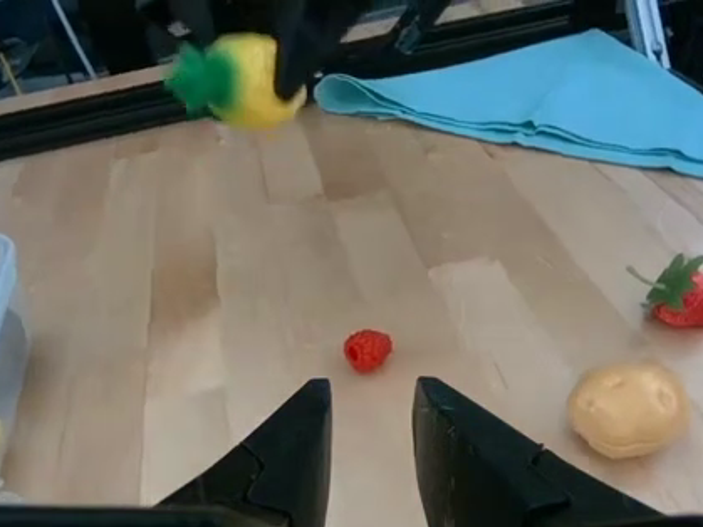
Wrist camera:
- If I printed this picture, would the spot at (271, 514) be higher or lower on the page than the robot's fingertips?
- lower
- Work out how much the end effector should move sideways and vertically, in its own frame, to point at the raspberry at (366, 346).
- 0.5 in to the right; 2.6 in down
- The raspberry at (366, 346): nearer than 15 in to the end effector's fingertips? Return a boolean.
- true
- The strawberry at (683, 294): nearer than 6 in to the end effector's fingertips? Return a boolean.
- false
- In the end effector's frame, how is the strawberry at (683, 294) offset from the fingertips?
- 7.1 in to the right; 1.4 in down; 6.9 in forward
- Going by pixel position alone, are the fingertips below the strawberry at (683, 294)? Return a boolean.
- true
